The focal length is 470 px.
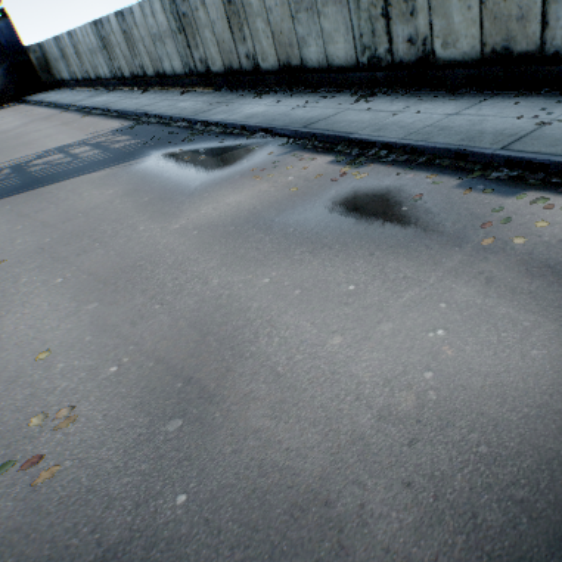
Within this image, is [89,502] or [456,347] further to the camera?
[456,347]

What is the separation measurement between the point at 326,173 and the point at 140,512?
232 inches

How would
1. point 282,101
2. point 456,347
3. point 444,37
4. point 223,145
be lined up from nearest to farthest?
point 456,347 < point 444,37 < point 223,145 < point 282,101

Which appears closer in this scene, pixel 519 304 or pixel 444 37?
pixel 519 304

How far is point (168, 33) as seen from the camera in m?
20.1

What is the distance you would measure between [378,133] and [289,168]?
1681mm

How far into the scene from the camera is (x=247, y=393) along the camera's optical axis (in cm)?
367

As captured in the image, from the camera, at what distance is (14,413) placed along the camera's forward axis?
14.1 ft

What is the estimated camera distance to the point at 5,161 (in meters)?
16.4

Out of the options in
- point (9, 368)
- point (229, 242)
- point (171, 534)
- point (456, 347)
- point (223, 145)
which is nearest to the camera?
point (171, 534)

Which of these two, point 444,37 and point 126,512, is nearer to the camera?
point 126,512

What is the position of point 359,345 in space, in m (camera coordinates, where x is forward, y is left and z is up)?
(3.78, -0.65, -0.53)

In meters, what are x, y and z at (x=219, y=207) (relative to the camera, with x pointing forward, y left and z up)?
(7.56, 0.91, 1.14)

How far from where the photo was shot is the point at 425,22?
9.56 m

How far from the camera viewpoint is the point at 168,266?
6.11 meters

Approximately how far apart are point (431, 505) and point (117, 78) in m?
30.8

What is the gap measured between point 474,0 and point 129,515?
9673 mm

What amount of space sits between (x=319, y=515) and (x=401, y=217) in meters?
3.85

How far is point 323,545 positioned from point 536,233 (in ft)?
11.9

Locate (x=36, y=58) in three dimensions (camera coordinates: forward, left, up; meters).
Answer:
(41.88, 19.54, 18.08)

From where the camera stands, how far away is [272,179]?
8131 mm

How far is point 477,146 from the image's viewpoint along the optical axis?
21.2ft

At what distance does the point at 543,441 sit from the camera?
2.57m
